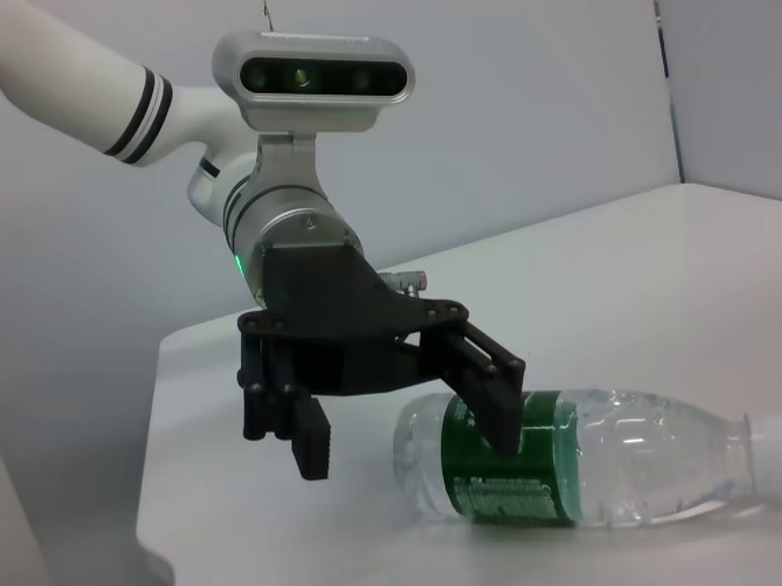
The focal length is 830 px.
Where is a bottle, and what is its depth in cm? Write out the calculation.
Pixel: (615, 459)
Edge pixels: (587, 390), (587, 525)
Size in pixels = 525 - 390 = 135 px
True size ≈ 5.9 cm
Distance = focal length · true size / size in pixels = 830 · 5.9 / 135 = 36.3 cm
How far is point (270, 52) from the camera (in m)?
0.381
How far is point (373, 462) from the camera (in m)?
0.493
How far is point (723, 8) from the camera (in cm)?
77.4
